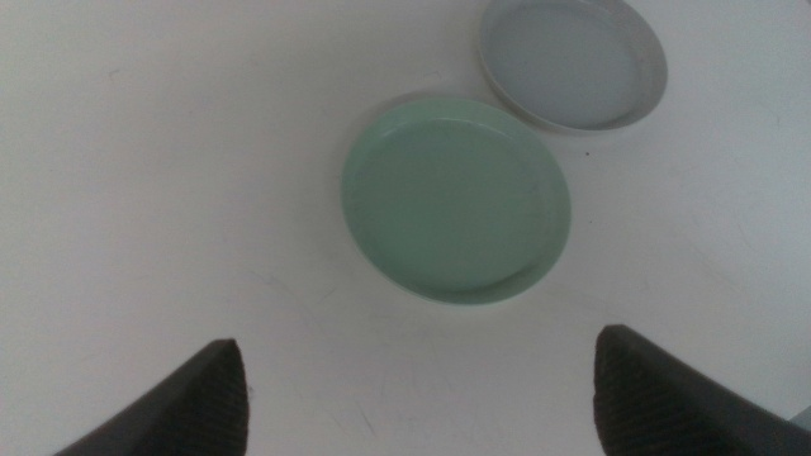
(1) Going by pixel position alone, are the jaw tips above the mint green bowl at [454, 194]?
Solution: No.
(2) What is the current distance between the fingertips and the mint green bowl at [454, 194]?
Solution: 13.9 inches.
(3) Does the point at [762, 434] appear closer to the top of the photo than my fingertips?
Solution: No.
